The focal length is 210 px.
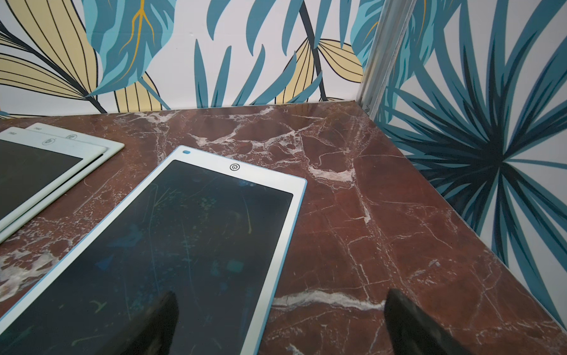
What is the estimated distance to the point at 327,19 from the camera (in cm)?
38.3

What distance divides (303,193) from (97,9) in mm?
385

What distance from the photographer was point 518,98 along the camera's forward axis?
0.803ft

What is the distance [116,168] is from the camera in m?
0.273

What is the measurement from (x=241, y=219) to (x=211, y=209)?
3.7 centimetres

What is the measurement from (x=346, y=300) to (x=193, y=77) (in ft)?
1.330

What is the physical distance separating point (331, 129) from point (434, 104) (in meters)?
0.165

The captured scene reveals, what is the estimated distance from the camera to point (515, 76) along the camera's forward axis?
0.245 metres

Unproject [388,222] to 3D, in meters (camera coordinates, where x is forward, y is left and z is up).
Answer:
(0.246, -0.120, -0.048)

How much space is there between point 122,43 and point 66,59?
0.295 feet

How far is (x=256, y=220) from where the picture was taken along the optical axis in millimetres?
233

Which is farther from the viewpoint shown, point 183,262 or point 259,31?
point 259,31

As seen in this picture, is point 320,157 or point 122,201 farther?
point 320,157

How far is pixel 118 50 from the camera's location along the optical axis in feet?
1.119

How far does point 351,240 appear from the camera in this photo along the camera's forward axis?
0.746ft

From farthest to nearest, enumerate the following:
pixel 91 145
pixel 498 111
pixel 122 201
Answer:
pixel 91 145 > pixel 498 111 > pixel 122 201

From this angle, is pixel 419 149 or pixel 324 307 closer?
pixel 324 307

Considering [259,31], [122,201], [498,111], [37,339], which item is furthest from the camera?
[259,31]

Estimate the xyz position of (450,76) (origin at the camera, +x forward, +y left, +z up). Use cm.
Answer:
(31.7, -24.5, 13.8)

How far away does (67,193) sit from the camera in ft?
0.794

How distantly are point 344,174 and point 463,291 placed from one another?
164mm

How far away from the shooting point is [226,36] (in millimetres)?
364

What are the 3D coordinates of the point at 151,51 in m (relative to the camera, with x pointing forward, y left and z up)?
(0.352, 0.219, 0.195)
